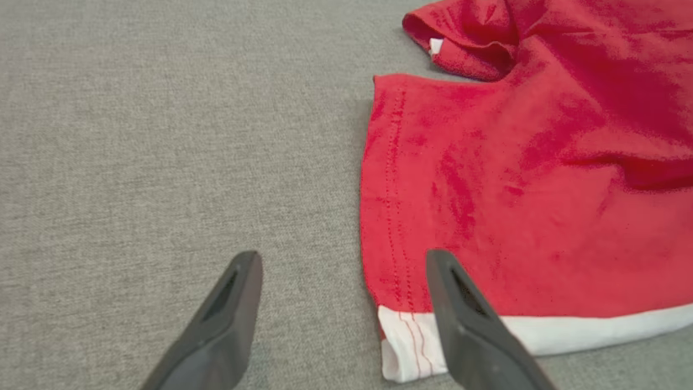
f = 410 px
Input: Point (377, 243) — depth, in millimeters? Reply in plain English.
Output: It's 173 millimeters away.
Input: what's the real distance point (211, 18) to point (377, 243)
I need it in millimeters. Reply in plain English.
Output: It's about 189 millimeters.
Input: What is the Euclidean distance between point (380, 246) and point (464, 195), in millimeters? Reply in plain English.
Output: About 49 millimeters.
Input: Distance of point (70, 28) relative to point (112, 163), in millimeters? Reply in plain English.
Output: They're about 111 millimeters apart.
Input: Please determine whether point (112, 163) is closer to the camera than point (461, 118). Reply YES or NO.
Output: YES
Input: Roughly how much farther back than point (380, 246) is point (211, 18), in millimeters? Reply in plain English.
Output: My estimate is 95 millimeters.
Input: Does the camera see point (464, 195) at a greater distance than point (70, 28)? Reply YES or NO.
Output: NO
